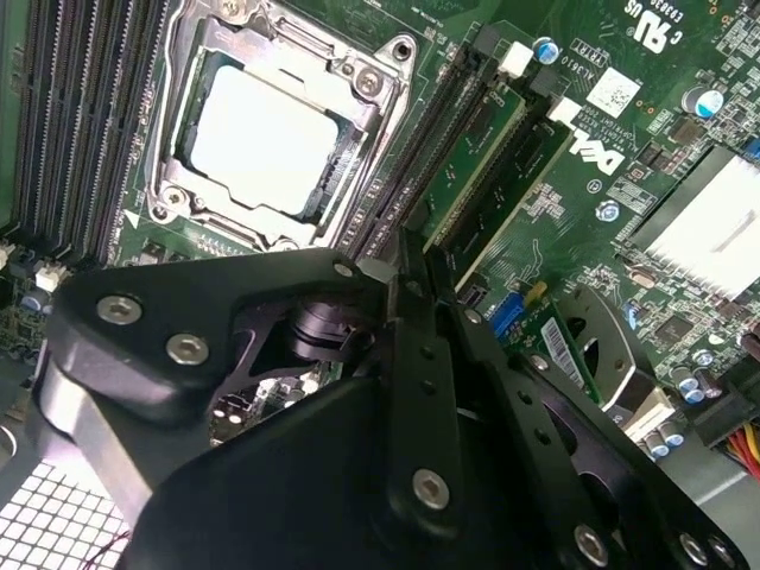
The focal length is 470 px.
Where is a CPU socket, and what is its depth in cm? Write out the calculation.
Position in the image: (266, 137)
Edge pixels: (162, 101), (382, 154)
Apparent span = sqrt((382 - 162)^2 + (154 - 101)^2) = 226 px
True span ≈ 7.7 cm
Distance = focal length * true span / apparent span = 470 * 7.7 / 226 = 16.0 cm
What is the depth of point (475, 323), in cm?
12.5
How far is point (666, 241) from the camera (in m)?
0.168
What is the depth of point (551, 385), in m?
0.111
